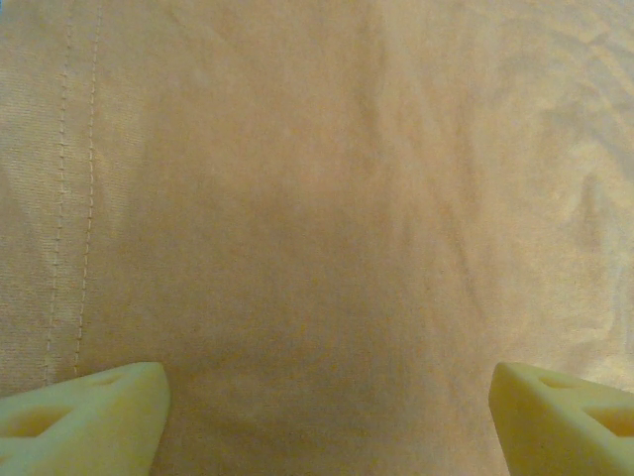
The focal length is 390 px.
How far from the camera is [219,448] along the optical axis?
0.099m

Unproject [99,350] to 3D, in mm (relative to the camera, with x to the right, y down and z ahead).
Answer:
(-53, 27, 92)

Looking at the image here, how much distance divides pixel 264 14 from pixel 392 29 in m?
0.049

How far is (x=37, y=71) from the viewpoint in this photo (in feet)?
0.319

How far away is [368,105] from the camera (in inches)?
5.23

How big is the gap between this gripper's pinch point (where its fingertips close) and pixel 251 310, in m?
0.029

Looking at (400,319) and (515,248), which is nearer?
(400,319)

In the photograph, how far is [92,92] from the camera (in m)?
0.101

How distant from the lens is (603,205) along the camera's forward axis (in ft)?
0.547

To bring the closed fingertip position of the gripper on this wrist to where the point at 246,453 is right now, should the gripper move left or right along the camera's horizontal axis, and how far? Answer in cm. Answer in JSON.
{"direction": "left", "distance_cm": 2.1}

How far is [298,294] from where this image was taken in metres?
0.113

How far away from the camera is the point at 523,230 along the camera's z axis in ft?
0.492

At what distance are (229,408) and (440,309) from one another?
7.3cm

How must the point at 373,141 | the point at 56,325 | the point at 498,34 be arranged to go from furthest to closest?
the point at 498,34, the point at 373,141, the point at 56,325

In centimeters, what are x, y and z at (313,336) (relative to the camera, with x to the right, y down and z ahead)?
(-0.2, 2.8, 11.3)

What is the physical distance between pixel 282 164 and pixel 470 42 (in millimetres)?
100

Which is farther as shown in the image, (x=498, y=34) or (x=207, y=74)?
(x=498, y=34)

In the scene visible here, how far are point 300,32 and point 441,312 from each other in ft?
0.342

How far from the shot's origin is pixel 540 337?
0.472 ft

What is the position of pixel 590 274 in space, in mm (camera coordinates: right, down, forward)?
(110, 14, 157)

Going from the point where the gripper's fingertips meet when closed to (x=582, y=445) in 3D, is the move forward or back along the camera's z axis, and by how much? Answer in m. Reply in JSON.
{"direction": "back", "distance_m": 0.032}

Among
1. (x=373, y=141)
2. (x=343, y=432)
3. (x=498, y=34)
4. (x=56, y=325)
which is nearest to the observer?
(x=56, y=325)

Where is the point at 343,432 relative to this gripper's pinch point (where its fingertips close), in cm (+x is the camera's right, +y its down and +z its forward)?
(0.5, 2.1, 1.8)

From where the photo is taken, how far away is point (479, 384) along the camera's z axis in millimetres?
131

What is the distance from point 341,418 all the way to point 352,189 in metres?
0.069

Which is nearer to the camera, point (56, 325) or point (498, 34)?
point (56, 325)

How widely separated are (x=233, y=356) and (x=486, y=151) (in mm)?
119
